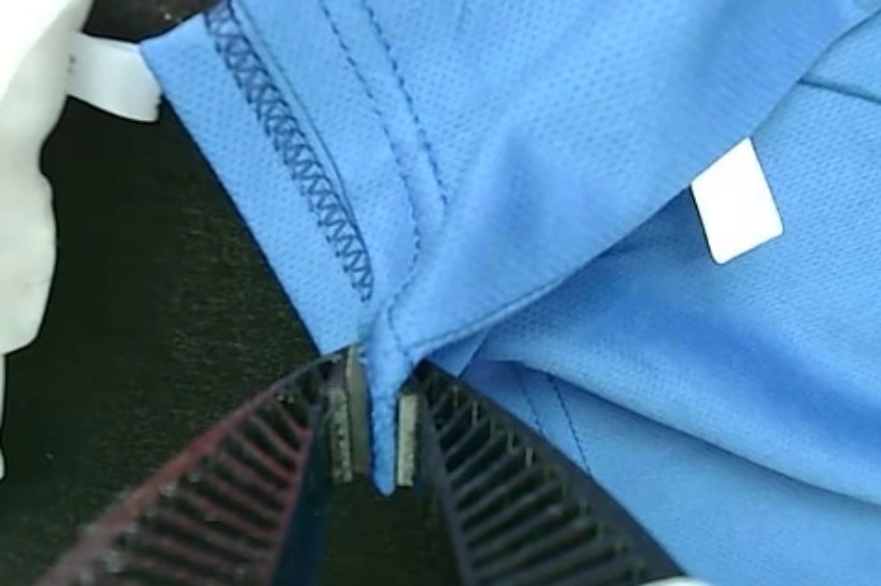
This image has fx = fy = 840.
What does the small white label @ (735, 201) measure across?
About 0.5 inches.
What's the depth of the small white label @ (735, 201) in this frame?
About 6.0 inches.
